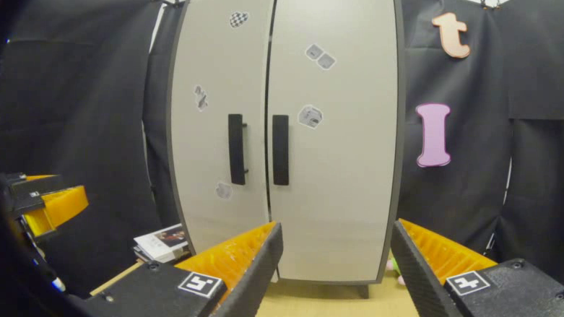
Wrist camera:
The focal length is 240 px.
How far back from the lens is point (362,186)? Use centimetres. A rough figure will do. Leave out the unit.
43

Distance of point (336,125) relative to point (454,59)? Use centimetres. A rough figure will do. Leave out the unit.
85

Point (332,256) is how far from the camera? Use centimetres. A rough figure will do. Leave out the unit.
48

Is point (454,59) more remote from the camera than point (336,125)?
Yes

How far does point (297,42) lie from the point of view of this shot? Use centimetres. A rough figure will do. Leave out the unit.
39

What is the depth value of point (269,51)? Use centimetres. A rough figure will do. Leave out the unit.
41

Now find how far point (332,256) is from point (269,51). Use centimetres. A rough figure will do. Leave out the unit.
52

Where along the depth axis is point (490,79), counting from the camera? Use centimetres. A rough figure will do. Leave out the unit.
67

